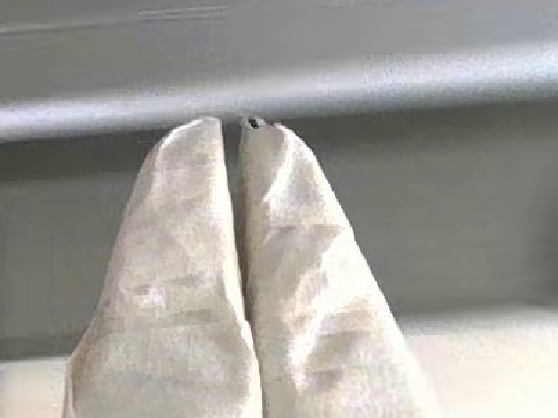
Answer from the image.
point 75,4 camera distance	228 millimetres.
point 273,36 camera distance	224 millimetres.
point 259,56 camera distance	222 millimetres.
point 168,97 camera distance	219 millimetres.
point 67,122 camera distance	220 millimetres.
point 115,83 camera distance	219 millimetres.
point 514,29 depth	226 millimetres.
